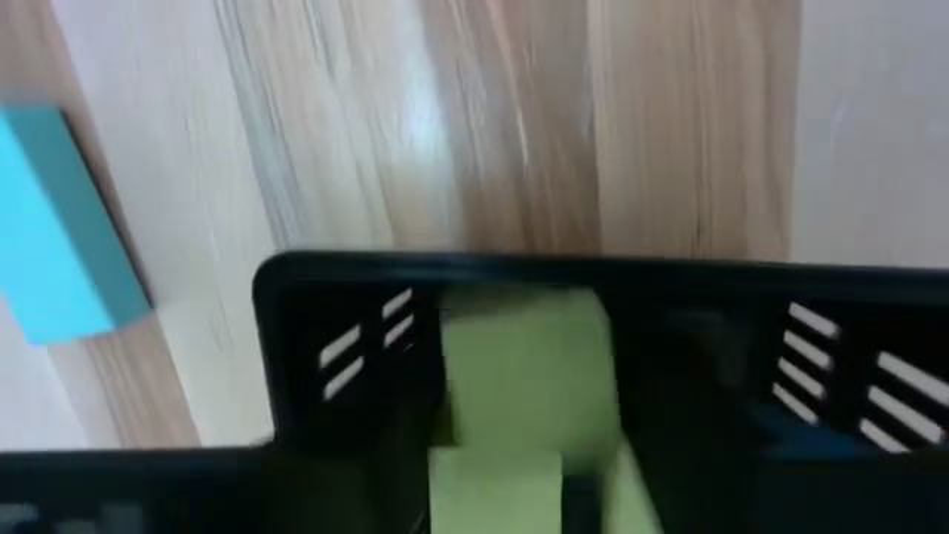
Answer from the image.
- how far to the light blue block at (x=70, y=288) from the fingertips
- It's 4.8 inches.
